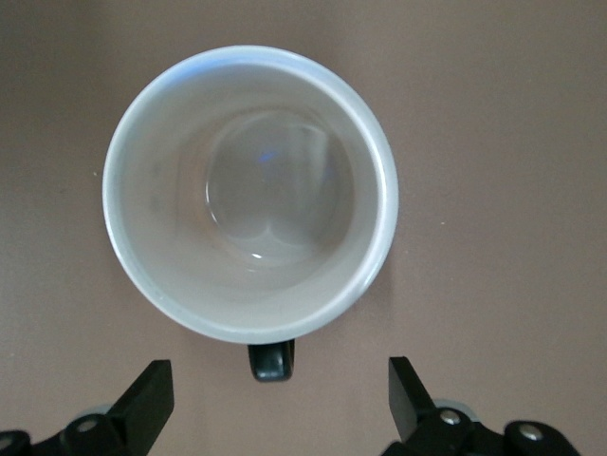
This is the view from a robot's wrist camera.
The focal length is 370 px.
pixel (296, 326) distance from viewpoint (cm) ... 11.8
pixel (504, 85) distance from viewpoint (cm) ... 19.3
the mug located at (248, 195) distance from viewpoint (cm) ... 20.1
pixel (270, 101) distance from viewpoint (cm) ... 16.9
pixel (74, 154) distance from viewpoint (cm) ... 19.9
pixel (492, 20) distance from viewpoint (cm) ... 18.9
